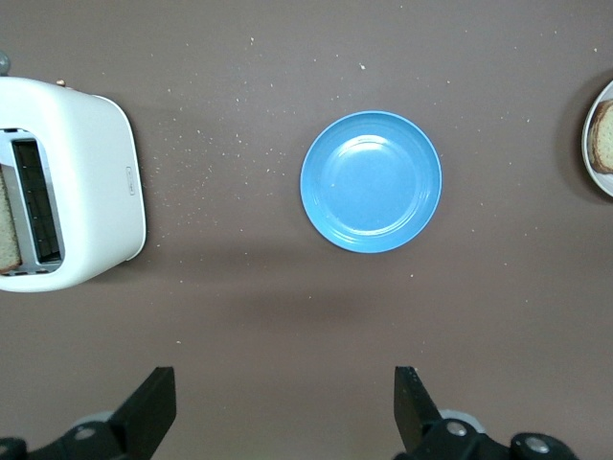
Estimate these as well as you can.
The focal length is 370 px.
Is the blue plate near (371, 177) to the gripper's left or to its right?
Right.
left or right to line up w/ the bread slice near (10, 248)?
Left.
Vertically, in the tool's frame, how far is it from the tool tip's line to the bread slice near (10, 248)?
Up: 2.8cm.
Using the camera on my hand, how far up or down is the blue plate from where I point?
Up: 11.0cm.
Give me the range from the camera to the blue plate.
53.1cm.
How far must the end effector move forward until its tips are level with the bread slice near (10, 248)?
22.0cm.
